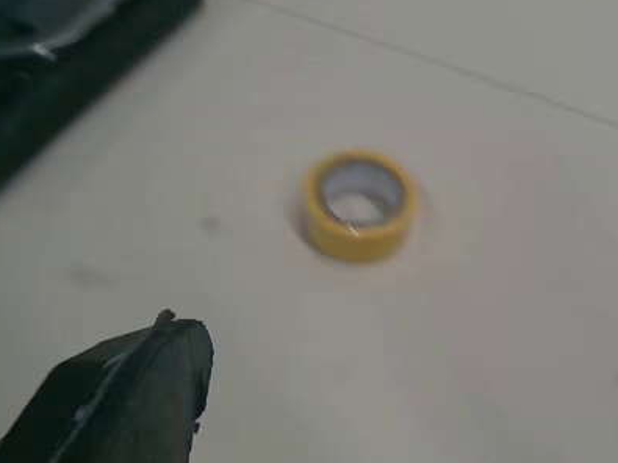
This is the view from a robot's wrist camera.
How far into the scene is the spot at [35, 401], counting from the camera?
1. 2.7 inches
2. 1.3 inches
1.
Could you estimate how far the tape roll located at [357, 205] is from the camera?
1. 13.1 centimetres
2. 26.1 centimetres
2.
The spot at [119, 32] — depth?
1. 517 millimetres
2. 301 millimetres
2.
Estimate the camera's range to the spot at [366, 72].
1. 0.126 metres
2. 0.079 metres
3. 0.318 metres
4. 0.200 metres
3.
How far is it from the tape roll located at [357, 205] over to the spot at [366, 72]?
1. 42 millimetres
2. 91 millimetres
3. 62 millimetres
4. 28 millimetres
2.
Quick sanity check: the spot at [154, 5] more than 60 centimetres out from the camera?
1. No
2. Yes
1.
